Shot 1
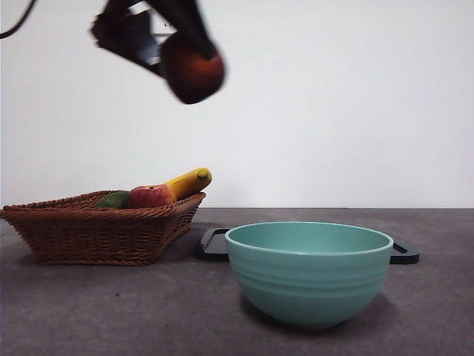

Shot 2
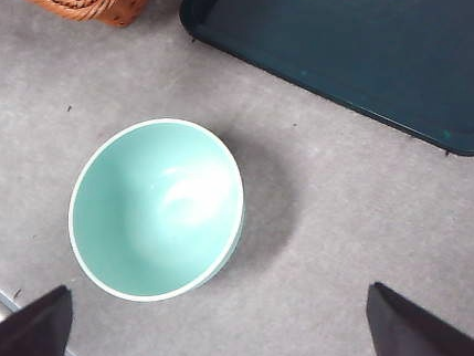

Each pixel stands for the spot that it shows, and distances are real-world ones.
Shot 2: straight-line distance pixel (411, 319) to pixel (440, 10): 0.316 m.
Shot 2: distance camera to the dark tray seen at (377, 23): 0.370 m.
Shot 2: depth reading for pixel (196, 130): 0.331 m.
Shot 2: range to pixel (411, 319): 0.101 m.
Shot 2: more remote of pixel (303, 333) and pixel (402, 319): Pixel (303, 333).
